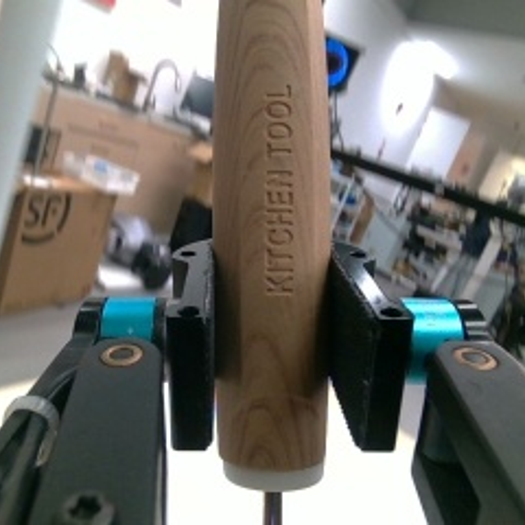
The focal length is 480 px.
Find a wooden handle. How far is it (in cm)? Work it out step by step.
Pixel: (270, 82)
Opposite edges: (215, 245), (329, 245)
Apparent size = 329 - 215 = 114 px
Physical size ~ 2.0 cm
Distance from the camera = focal length * physical size / apparent size = 480 * 2.0 / 114 = 8.4 cm
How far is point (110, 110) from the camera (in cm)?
275.4
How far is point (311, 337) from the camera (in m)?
0.082
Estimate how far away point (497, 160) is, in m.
5.153
